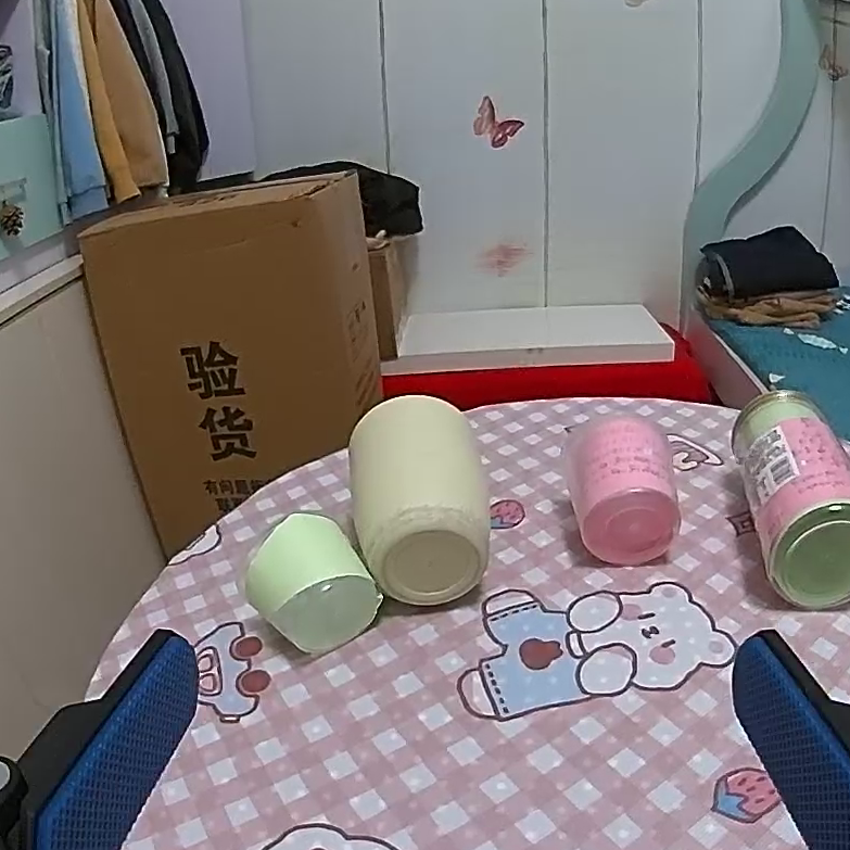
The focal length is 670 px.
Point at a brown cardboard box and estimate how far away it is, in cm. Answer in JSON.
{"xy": [235, 326], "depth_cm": 103.2}
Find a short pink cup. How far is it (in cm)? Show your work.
Pixel: (620, 458)
Edges: (610, 416), (635, 565)
Apparent size = √((635 − 610)² + (565 − 416)²) = 151 px
Actual size ≈ 8.8 cm
Depth = focal length × actual size ÷ apparent size = 670 × 8.8 ÷ 151 = 39.0 cm
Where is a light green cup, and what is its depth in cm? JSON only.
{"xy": [306, 581], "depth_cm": 30.0}
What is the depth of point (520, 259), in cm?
170.8
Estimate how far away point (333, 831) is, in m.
0.23
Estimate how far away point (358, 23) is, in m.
1.39
